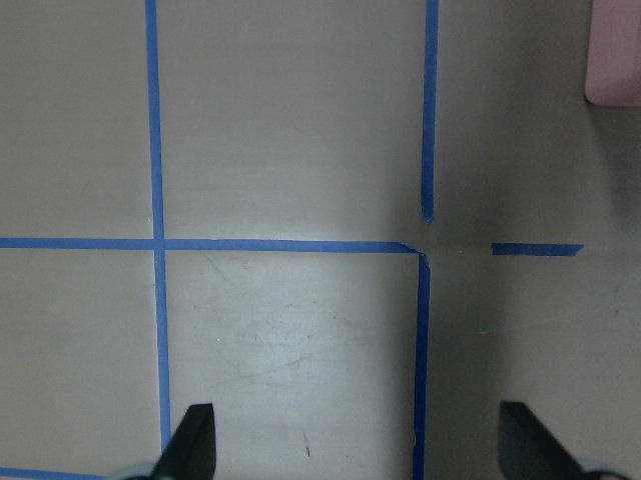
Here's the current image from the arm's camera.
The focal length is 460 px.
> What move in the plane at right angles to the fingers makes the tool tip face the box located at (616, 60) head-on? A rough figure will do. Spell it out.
right: nineteen centimetres; up: sixteen centimetres
